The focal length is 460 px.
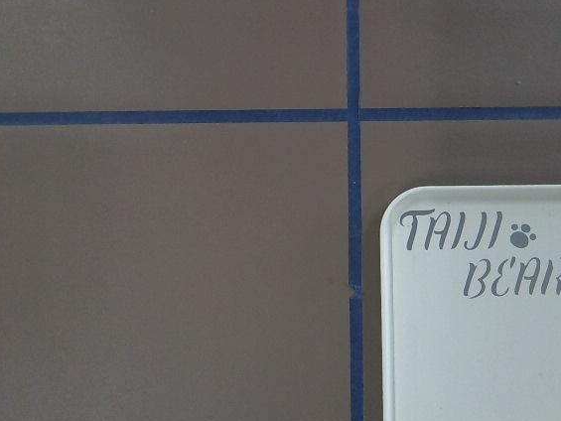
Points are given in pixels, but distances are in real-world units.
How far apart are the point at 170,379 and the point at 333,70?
0.270 meters

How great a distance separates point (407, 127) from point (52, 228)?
0.286 metres

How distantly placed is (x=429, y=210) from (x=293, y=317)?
133 mm

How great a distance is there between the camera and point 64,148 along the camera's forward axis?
363 millimetres

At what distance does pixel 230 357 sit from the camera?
1.168 ft

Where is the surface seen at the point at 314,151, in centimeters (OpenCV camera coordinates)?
(2.6, -4.6, 35.7)

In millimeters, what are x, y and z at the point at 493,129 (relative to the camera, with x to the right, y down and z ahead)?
(165, -62, 354)

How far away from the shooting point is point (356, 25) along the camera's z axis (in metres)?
0.358

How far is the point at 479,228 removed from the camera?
351mm

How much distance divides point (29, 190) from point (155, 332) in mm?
147

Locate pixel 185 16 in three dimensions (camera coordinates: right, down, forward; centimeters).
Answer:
(-7.3, -15.0, 36.2)

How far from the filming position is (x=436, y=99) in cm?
35.5

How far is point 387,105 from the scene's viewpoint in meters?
0.356

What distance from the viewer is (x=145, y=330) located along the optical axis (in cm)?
35.8

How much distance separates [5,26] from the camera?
1.199 feet

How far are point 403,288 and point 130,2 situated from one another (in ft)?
1.001

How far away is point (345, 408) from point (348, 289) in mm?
92

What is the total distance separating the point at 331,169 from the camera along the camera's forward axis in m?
0.357
